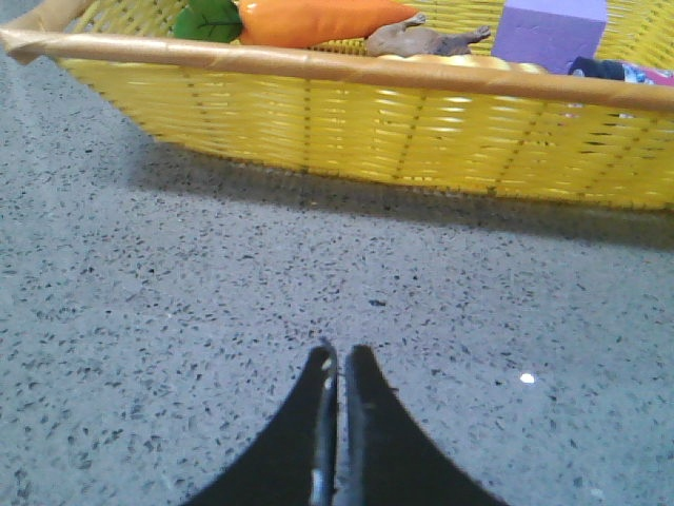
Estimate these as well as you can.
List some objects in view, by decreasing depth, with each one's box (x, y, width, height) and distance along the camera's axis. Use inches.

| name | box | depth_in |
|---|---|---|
| brown animal figurine | [365, 13, 126, 44] | 14.0 |
| orange toy carrot | [239, 0, 179, 48] | 13.8 |
| purple box | [492, 0, 116, 74] | 12.4 |
| pink package | [620, 61, 54, 25] | 10.3 |
| yellow woven basket | [0, 0, 674, 210] | 8.0 |

